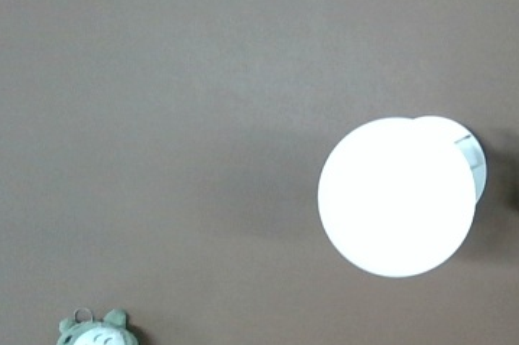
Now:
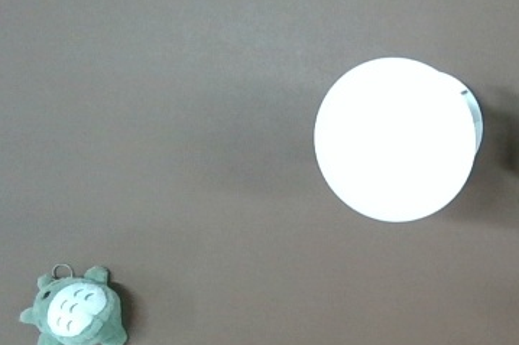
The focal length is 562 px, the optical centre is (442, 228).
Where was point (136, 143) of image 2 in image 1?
[152, 191]
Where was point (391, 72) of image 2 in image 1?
[391, 133]
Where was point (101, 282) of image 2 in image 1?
[120, 325]
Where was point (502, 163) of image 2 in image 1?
[507, 203]
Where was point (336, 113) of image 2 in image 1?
[339, 174]
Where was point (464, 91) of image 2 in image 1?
[466, 137]
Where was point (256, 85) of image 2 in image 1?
[266, 133]
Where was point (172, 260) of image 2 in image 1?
[188, 303]
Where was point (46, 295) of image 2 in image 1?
[68, 339]
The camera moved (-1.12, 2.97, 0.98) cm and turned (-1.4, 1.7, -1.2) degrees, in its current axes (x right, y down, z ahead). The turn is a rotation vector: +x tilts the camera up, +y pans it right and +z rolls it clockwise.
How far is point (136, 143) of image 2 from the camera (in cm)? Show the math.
Same point in image 1: (152, 191)
Lens distortion: small
Without the rotation = (152, 191) rotated by (1.4, -1.7, 1.2) degrees = (131, 170)
Disparity in y = 170 - 143 = 27 px
Pixels from centre = 170 - 228 = -58 px
Depth = (focal length * move down - pixels from centre * move ahead) / disparity = (562 * 2.97 - (-58) * 0.98) / 27 = (1669.14 - (-56.84)) / 27 = 1725.98 / 27 = 63.9 cm
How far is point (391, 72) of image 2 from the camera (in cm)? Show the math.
Same point in image 1: (391, 133)
Lens distortion: small
Without the rotation = (391, 133) rotated by (1.4, -1.7, 1.2) degrees = (376, 117)
Disparity in y = 117 - 72 = 45 px
Pixels from centre = 117 - 228 = -111 px
Depth = (focal length * move down - pixels from centre * move ahead) / disparity = (562 * 2.97 - (-111) * 0.98) / 45 = (1669.14 - (-108.78)) / 45 = 1777.92 / 45 = 39.5 cm
